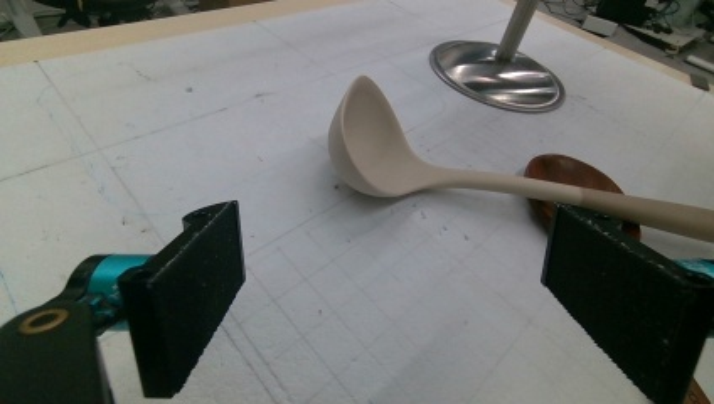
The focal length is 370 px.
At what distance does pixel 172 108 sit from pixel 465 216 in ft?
0.751

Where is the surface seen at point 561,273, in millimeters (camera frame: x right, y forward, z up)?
(50, 89, -18)

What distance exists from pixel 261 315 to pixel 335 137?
10.4 centimetres

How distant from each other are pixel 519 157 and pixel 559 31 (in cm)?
35.0

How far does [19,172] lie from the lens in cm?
21.4

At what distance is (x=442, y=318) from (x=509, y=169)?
5.87 inches

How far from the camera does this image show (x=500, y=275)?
215mm

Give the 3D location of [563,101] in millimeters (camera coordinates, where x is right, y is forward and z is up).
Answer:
(211, 373, 103)

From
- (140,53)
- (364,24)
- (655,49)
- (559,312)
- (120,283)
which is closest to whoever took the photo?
(120,283)

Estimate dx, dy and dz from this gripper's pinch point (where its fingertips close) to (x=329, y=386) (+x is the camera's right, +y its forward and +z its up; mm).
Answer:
(-22, 47, -74)

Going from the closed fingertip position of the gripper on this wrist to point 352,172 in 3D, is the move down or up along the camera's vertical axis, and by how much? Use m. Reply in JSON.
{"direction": "up", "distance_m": 0.024}

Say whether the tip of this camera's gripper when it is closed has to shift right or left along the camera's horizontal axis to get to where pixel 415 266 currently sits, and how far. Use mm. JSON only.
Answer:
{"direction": "right", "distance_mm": 24}

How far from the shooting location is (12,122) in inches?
9.49

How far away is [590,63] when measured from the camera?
46.3 cm

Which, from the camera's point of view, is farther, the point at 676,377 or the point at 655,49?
the point at 655,49

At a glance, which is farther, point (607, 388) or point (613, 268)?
point (607, 388)

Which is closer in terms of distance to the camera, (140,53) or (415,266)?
(415,266)

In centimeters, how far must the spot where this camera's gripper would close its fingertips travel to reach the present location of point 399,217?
12.2

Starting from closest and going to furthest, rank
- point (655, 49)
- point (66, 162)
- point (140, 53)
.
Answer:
point (66, 162) → point (140, 53) → point (655, 49)

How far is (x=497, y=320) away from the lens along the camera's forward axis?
0.195 meters

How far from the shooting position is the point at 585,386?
177mm

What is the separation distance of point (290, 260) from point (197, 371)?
0.068m

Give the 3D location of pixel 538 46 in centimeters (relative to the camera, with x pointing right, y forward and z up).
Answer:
(23.5, 47.3, 20.3)

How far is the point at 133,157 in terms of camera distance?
0.775 feet

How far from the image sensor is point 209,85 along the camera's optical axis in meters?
0.303

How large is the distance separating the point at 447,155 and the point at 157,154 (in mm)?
207

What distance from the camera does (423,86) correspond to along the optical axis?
1.163ft
